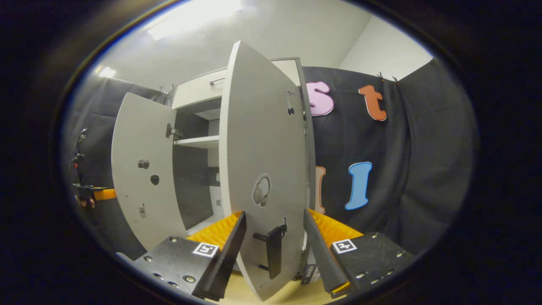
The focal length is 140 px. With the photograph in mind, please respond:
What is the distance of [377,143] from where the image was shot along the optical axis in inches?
23.69

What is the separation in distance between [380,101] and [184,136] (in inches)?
44.35

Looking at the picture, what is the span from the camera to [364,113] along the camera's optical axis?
24.03 inches

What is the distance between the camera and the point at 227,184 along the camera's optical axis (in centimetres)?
13.1

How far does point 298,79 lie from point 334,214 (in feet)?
2.50

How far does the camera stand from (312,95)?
2.117 ft

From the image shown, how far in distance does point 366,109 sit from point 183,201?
3.554 ft

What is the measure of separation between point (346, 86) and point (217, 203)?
1.10 meters

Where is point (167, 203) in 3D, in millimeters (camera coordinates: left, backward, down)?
(383, -361, 199)

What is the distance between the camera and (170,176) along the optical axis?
15.87 inches

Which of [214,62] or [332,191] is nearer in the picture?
[332,191]

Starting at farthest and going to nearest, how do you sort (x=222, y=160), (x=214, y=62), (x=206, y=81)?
(x=214, y=62), (x=206, y=81), (x=222, y=160)

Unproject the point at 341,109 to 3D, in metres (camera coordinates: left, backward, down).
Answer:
(-0.380, -0.628, -0.282)

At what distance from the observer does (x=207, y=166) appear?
2.284 feet

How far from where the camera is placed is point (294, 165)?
0.918 ft

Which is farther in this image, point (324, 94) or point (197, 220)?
point (324, 94)

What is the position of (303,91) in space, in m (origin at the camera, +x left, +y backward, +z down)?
(-0.097, -0.356, -0.217)

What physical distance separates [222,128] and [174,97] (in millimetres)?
521

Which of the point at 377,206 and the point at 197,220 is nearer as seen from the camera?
the point at 197,220

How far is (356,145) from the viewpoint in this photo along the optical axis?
0.62m

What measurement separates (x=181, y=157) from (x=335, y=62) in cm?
248.1

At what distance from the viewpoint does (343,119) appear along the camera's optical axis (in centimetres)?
62.7

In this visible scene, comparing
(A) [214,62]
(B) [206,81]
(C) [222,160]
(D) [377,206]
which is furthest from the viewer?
(A) [214,62]
